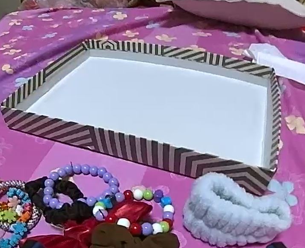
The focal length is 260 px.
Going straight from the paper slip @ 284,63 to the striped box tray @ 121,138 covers 34.9 cm.
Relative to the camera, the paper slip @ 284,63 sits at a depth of 43.0 cm.
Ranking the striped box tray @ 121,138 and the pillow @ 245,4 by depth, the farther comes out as the pillow.
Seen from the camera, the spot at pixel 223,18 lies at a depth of 62.5 cm.
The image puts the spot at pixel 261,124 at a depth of 31.8 cm.
